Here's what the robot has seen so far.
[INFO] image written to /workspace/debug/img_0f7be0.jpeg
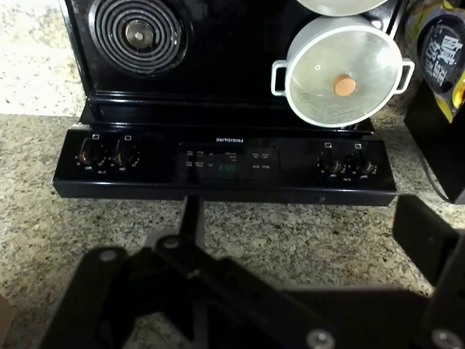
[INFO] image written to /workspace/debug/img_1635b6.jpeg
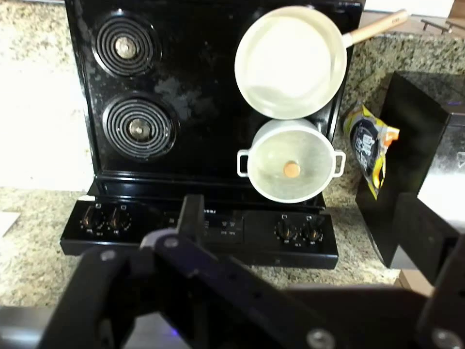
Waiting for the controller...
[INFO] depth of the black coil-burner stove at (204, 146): 1.12 metres
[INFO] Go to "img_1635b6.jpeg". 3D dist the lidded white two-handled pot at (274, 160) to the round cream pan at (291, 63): 0.27 metres
